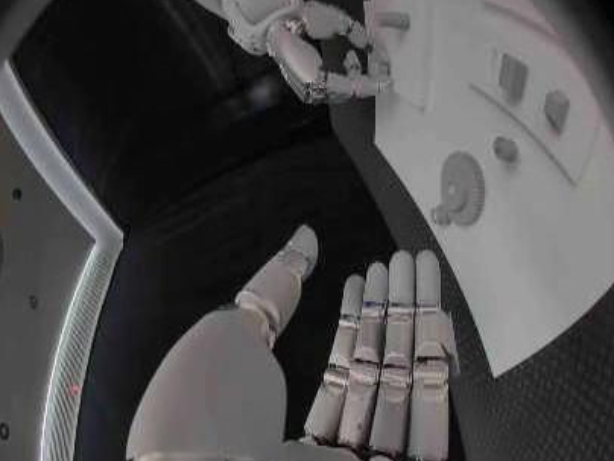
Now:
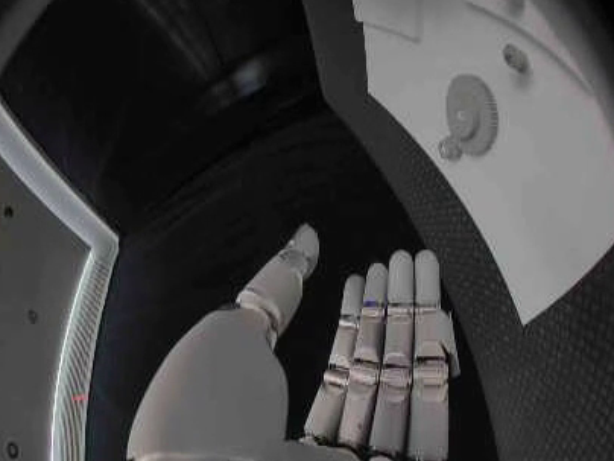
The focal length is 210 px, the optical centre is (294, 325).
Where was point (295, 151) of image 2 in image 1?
[302, 172]
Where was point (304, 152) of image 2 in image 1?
[311, 175]
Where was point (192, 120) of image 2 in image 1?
[204, 129]
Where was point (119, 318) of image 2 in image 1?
[118, 314]
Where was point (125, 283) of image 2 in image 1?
[126, 280]
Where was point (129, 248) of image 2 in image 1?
[133, 246]
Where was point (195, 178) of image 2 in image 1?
[203, 186]
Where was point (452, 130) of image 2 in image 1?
[443, 200]
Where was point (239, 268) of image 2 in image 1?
[241, 281]
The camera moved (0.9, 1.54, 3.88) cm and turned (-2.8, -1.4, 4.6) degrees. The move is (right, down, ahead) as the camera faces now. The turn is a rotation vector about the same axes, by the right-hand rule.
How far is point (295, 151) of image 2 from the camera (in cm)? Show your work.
Match in image 1: (302, 172)
Lens distortion: too large to triangulate
Depth ~ 106.5 cm
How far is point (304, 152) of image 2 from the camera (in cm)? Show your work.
Match in image 1: (311, 175)
Lens distortion: too large to triangulate
Depth ~ 104.0 cm
